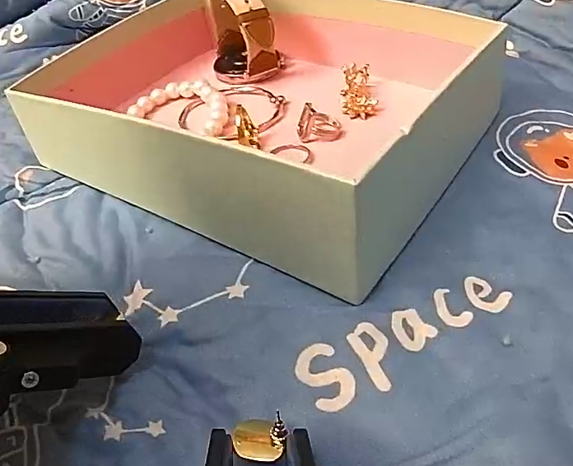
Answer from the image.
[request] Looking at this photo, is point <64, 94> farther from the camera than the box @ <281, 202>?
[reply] Yes
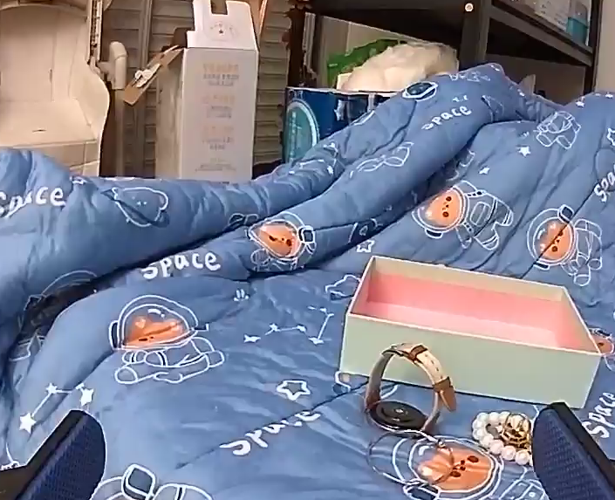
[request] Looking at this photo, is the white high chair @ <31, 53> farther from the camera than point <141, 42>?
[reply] No
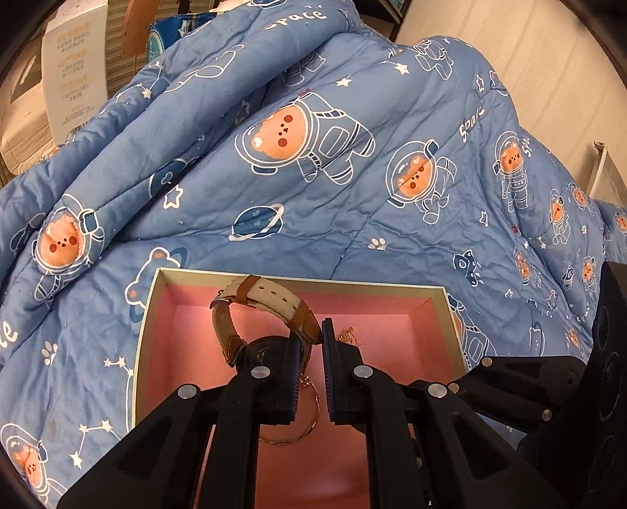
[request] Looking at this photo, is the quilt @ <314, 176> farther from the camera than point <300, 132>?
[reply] Yes
